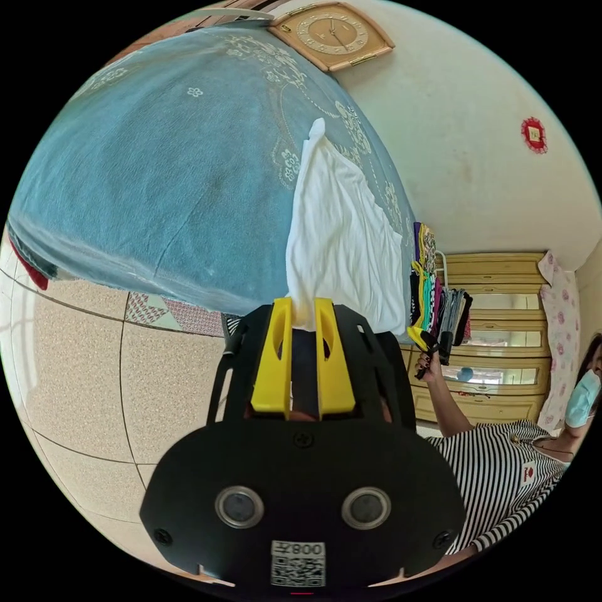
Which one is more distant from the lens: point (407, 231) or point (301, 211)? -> point (407, 231)
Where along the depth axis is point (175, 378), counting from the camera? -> about 80cm
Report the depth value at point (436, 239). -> about 197cm
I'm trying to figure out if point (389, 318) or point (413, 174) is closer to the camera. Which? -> point (389, 318)
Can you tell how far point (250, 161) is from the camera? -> about 23cm
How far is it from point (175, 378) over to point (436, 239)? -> about 318cm
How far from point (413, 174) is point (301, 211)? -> about 171cm
